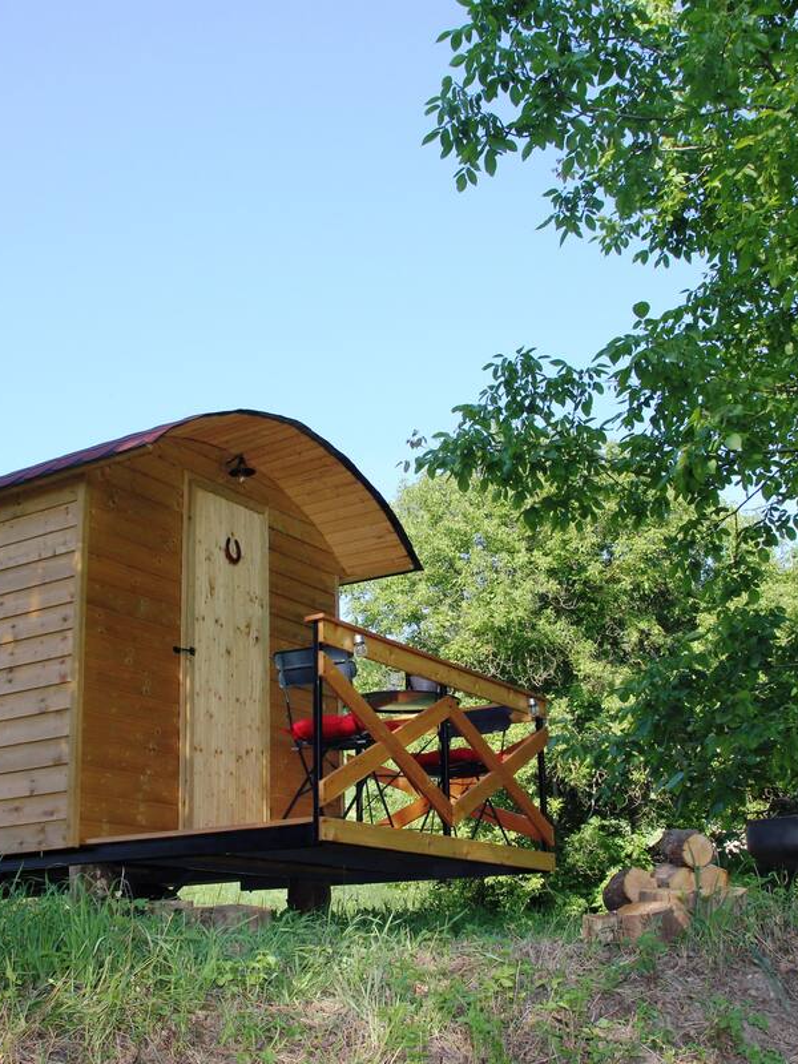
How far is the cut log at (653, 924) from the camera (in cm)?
517.6
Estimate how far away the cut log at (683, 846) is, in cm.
581.6
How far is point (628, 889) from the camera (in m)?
5.715
